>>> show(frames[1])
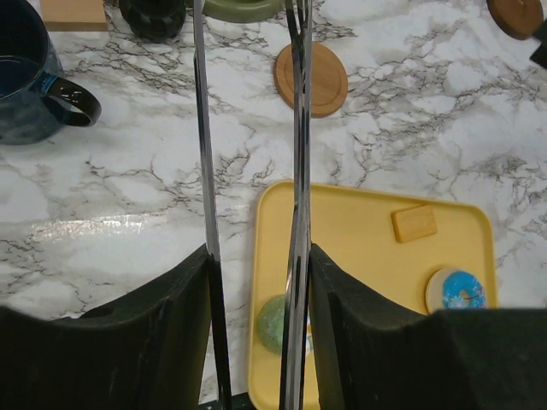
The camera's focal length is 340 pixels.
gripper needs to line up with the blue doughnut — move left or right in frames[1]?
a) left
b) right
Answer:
b
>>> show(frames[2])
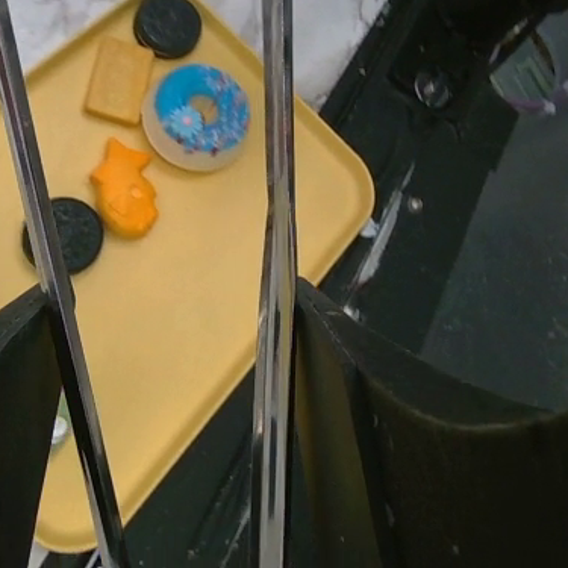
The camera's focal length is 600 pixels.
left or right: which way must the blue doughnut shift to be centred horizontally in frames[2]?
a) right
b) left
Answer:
a
